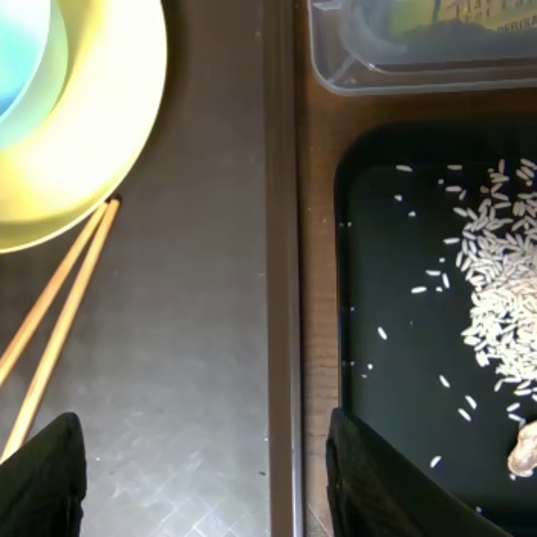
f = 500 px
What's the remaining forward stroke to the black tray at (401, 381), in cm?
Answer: approx. 11.6 centimeters
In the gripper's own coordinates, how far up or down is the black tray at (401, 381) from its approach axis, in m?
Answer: down by 0.070 meters
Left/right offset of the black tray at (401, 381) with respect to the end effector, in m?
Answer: right by 0.094 meters
